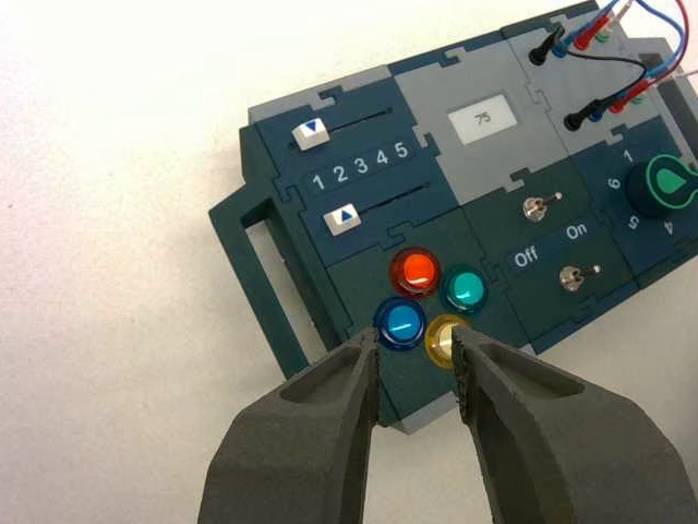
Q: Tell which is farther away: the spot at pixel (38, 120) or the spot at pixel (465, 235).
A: The spot at pixel (38, 120)
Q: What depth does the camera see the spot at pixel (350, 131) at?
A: 30.6 cm
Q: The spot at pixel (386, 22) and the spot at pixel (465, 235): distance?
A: 23.2 cm
